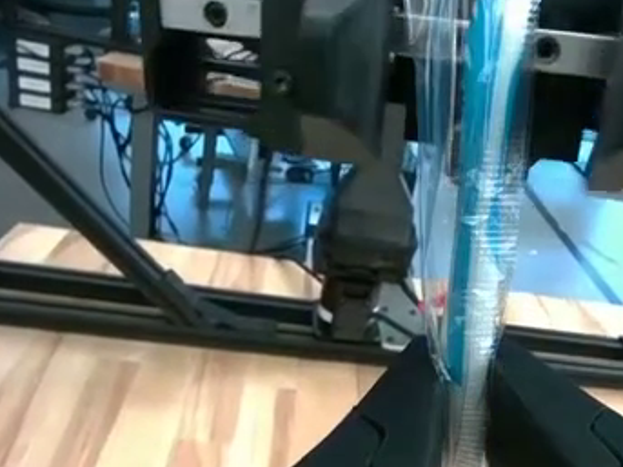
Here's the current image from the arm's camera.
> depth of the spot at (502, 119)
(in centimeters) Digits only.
8.4
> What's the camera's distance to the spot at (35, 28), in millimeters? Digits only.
1514
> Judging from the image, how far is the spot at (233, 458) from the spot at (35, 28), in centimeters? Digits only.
137.4
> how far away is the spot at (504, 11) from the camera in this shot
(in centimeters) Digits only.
8.2
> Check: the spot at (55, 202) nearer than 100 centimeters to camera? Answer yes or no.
Yes
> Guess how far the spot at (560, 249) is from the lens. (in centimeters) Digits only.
279.9
